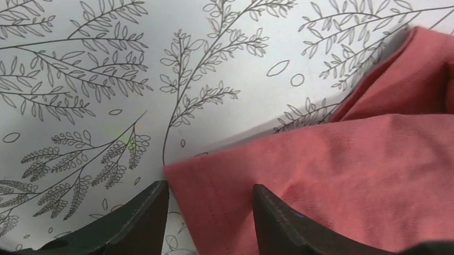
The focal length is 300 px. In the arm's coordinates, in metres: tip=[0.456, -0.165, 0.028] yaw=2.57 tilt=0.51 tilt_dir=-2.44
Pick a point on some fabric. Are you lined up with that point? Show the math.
Fabric: at (377, 173)
Where the gripper would land: (208, 187)
Error right in the picture ≈ 0.085 m
Error up in the picture ≈ 0.007 m
Picture right, in the arm's axes = (cos(yaw), sin(yaw)) = (cos(2.57), sin(2.57)) = (-0.841, 0.541)
Picture up, in the arm's axes = (-sin(yaw), cos(yaw)) = (-0.541, -0.841)
Move = error right × picture right + error up × picture up = 0.085 × (-0.841, 0.541) + 0.007 × (-0.541, -0.841) = (-0.075, 0.040) m
Goal = tip + move = (0.456, -0.165) + (-0.075, 0.040) = (0.381, -0.125) m
Length of the move = √((-0.075)² + 0.040²) = 0.085 m
Lined up (within 0.02 m)? 0.085 ≥ 0.02, so no
